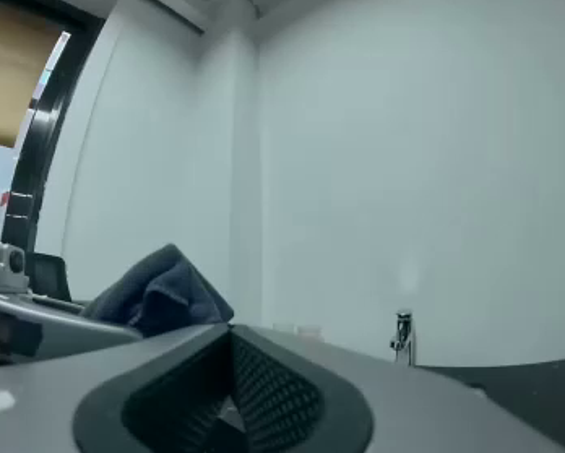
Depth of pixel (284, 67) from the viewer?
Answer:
1.147 metres
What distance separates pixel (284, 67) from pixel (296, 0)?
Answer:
0.551 metres
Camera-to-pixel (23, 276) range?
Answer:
0.123 metres
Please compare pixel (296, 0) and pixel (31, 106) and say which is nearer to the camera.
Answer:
pixel (31, 106)
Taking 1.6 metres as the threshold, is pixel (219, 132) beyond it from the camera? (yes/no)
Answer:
no
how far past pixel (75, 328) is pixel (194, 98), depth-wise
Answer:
1.127 metres
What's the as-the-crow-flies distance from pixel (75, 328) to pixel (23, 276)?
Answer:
0.096 metres
